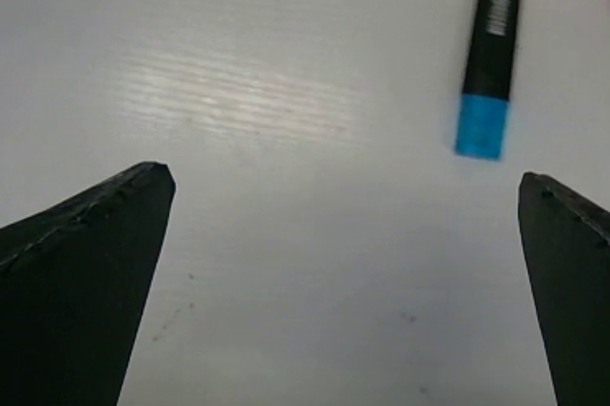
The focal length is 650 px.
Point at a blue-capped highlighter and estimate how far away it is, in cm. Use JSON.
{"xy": [492, 46], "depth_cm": 34.9}
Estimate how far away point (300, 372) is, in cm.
34.3
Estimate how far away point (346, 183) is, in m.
0.352
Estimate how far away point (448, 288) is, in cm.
35.1
